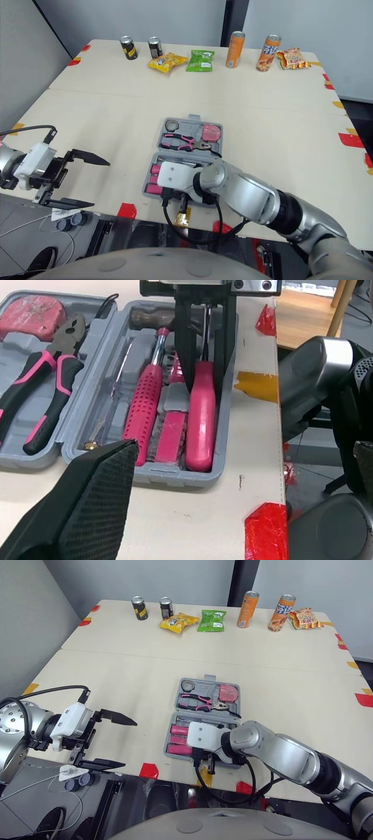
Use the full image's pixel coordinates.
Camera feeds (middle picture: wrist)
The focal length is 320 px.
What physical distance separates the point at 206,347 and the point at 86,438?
12.9 centimetres

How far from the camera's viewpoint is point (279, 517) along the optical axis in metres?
0.228

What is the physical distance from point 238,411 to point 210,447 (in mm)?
53

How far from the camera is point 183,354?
0.263 m

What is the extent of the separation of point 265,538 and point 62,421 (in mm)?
179

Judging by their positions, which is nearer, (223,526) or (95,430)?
(223,526)

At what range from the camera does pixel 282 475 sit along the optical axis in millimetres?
248

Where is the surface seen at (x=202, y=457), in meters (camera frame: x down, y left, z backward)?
(0.028, -0.013, -0.239)

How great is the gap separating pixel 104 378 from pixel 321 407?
31.8cm

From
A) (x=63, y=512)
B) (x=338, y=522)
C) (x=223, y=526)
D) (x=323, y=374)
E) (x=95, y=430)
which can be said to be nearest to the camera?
(x=63, y=512)

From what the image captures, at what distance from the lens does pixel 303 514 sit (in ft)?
1.138

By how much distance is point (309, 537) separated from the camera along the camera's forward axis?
318 mm

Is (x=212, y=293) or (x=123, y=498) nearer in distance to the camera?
(x=123, y=498)

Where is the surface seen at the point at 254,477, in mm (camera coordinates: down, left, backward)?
(45, -54, -245)

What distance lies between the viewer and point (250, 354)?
1.062 ft

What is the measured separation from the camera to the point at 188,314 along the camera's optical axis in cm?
24.8

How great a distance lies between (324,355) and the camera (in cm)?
39.8
